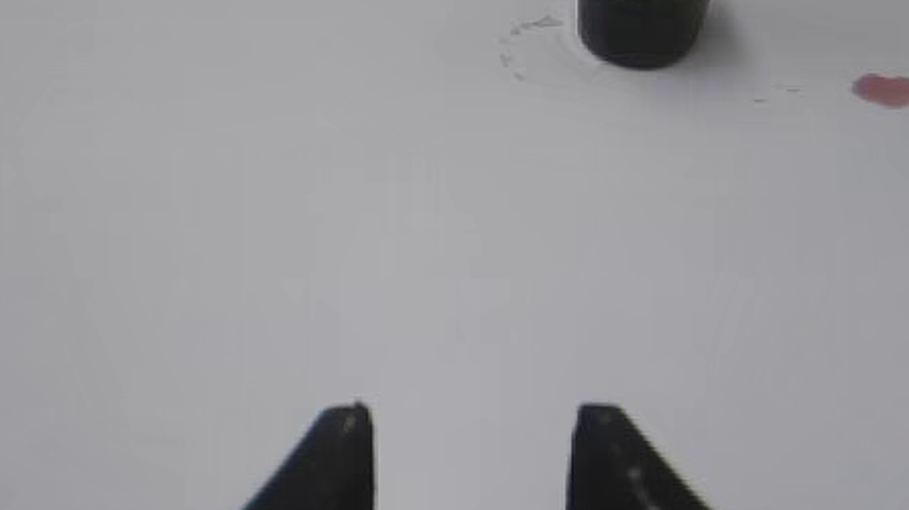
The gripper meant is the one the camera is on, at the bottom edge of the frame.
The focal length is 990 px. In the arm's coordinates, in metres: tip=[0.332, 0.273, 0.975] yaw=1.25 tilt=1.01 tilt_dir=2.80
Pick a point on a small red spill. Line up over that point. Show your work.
Small red spill: at (893, 90)
Spot straight below the gripper: below the image
Error right in the image ~ 0.198 m
Error up in the image ~ 0.271 m
Image right, in the arm's axes = (cos(yaw), sin(yaw)) = (cos(1.25), sin(1.25)) = (0.315, 0.949)
Image up, in the arm's axes = (-sin(yaw), cos(yaw)) = (-0.949, 0.315)
Move = error right * image right + error up * image up = 0.198 * (0.315, 0.949) + 0.271 * (-0.949, 0.315) = (-0.195, 0.273) m
Goal = tip + move = (0.332, 0.273) + (-0.195, 0.273) = (0.137, 0.546) m
Distance to move = sqrt((-0.195)**2 + 0.273**2) = 0.335 m
Lined up to begin with (within 0.02 m)? 0.335 >= 0.02, so no
